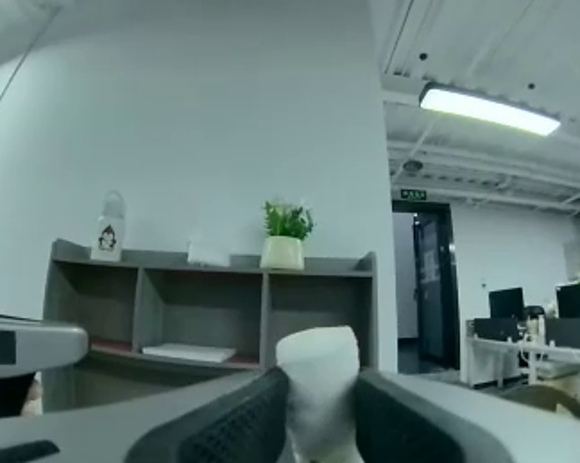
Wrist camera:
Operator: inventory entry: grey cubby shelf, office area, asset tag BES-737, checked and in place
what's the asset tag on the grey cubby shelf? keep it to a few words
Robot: BES-737
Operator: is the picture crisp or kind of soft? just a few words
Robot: a bit soft and blurry
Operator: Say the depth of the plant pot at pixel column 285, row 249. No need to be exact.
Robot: Around 24 inches
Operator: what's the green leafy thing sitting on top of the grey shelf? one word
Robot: plant
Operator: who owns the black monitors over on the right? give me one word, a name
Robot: can't tell who owns them from a photo
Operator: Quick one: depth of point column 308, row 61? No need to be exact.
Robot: Around 36 inches
